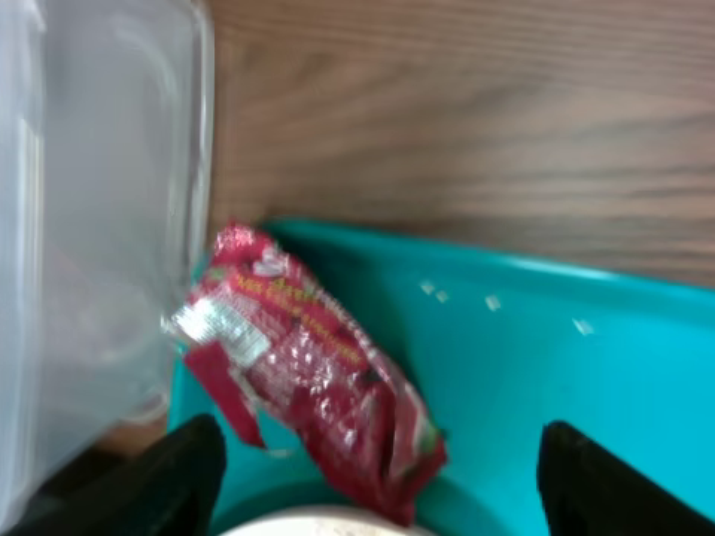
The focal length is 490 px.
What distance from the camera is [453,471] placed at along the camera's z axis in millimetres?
204

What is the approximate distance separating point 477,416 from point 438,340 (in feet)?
0.118

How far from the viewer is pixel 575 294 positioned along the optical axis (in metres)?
0.184

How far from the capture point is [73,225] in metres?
0.228

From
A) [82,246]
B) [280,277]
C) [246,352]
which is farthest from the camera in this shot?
[82,246]

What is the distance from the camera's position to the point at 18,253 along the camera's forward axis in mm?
119

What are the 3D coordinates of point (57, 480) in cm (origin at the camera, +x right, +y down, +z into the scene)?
(-14.4, 10.2, 23.7)

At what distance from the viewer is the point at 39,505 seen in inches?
9.60

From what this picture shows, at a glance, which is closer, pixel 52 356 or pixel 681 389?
pixel 681 389

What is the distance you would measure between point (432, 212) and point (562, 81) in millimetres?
70

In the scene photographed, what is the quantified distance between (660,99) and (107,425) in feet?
0.914

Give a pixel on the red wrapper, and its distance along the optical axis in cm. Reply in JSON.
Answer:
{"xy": [315, 365], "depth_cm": 18.9}

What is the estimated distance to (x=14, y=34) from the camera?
21.4 cm

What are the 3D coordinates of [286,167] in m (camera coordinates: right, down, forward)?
(-0.030, -0.043, 0.207)

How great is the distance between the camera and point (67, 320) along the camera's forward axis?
0.770ft

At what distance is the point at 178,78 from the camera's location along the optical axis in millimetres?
207

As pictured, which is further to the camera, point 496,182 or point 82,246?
point 82,246

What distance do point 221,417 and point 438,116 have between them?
162 mm
